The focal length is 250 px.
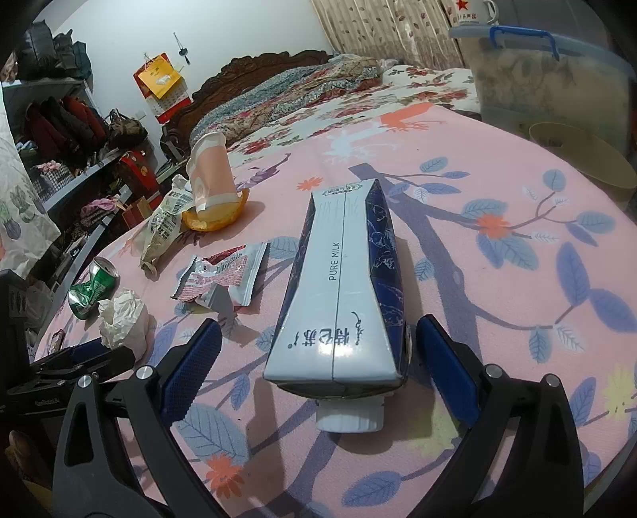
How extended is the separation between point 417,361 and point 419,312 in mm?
29

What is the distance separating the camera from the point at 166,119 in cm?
172.8

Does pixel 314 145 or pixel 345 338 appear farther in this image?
pixel 314 145

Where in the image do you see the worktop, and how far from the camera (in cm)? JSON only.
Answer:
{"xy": [498, 338], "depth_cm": 9.4}

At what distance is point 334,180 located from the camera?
10.54 inches

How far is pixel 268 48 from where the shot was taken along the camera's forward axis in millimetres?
1682

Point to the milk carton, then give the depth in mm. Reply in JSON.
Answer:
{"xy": [342, 295], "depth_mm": 85}

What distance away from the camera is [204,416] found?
115 mm

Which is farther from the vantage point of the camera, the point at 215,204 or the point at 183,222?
the point at 183,222

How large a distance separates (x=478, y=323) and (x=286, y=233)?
171mm

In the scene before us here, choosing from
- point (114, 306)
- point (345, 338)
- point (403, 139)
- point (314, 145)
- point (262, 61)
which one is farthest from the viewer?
point (262, 61)

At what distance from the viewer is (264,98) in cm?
159.1

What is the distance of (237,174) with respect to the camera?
1.514ft

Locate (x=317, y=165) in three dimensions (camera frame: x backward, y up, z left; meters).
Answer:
(-0.324, 0.125, 0.000)

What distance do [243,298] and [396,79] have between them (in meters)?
1.50

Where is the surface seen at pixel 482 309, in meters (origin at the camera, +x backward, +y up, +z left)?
(-0.109, -0.029, -0.089)

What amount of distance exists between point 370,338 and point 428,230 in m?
0.12

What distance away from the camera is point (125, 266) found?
1.107ft

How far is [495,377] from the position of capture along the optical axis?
0.183 feet
